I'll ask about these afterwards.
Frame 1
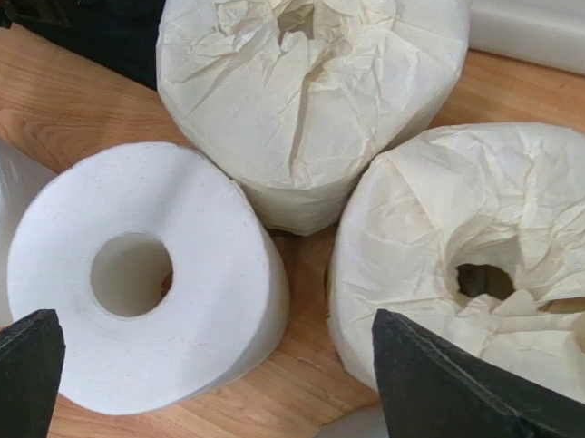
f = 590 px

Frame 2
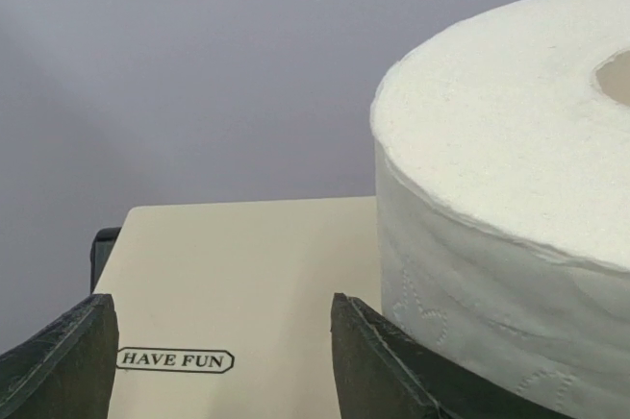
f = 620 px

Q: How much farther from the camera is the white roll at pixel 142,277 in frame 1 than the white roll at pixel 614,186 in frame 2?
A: 7.5 in
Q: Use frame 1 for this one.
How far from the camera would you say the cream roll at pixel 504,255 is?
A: 8.3 in
